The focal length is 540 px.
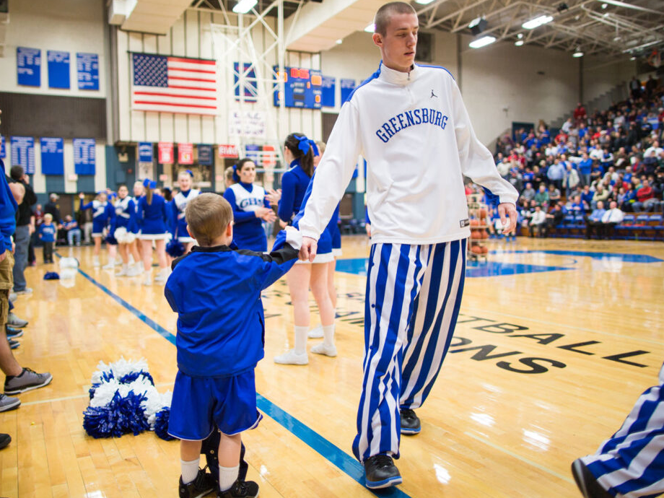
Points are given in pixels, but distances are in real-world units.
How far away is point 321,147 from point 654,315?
3.54 m

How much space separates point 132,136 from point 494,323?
608 inches

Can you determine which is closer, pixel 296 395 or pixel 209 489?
pixel 209 489

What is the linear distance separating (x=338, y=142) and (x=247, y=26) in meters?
18.7

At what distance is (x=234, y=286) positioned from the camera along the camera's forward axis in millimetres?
1943

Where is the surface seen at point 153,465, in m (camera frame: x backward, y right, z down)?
(-2.28, -0.77, 0.93)

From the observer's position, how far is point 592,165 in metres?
20.2

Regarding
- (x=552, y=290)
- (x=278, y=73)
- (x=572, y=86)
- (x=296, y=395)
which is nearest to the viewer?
(x=296, y=395)

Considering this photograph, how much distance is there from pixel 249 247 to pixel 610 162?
1905 centimetres

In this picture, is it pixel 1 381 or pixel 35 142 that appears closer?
pixel 1 381

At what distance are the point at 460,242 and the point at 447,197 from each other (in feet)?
0.69

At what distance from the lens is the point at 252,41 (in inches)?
759

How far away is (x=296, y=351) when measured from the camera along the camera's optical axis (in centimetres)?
380

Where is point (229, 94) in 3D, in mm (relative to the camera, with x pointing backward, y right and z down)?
(-18652, -3609, -5423)

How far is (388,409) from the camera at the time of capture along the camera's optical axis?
203 cm

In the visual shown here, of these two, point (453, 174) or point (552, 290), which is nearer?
point (453, 174)

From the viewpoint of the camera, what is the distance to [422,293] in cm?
226

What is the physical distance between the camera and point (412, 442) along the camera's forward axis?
8.10 feet

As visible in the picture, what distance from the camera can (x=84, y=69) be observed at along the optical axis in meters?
17.4

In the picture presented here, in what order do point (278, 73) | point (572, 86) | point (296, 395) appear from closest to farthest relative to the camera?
point (296, 395), point (278, 73), point (572, 86)

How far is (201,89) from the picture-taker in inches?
714

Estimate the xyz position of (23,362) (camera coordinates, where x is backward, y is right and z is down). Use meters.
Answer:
(-3.91, -2.30, 0.85)

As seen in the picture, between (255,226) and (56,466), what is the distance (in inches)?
96.3
